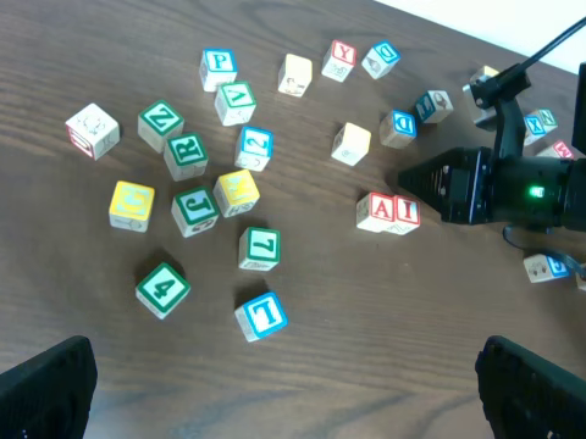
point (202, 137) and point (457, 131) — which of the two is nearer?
point (202, 137)

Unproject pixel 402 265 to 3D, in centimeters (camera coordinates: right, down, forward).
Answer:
(11.6, 4.9, 42.6)

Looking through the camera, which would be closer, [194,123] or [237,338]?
[237,338]

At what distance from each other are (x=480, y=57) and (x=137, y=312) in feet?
2.01

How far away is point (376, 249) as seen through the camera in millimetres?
421

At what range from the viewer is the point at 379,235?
428mm

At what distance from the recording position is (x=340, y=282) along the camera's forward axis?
392 millimetres

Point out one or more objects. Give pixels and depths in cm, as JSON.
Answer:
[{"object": "cube", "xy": [377, 211], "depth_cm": 40.0}]

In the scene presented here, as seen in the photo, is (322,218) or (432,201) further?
(322,218)

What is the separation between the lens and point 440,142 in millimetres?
517

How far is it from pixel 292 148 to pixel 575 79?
60.9 cm

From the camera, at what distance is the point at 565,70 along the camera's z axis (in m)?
0.70

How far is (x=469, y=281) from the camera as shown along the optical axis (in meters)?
0.45

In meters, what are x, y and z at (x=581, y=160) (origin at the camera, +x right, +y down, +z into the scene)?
(0.216, -0.044, 0.299)

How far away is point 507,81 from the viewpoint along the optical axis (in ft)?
1.07

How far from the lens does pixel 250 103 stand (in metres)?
0.39

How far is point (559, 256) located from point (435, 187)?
21.5 centimetres

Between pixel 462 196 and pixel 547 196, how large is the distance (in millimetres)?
61
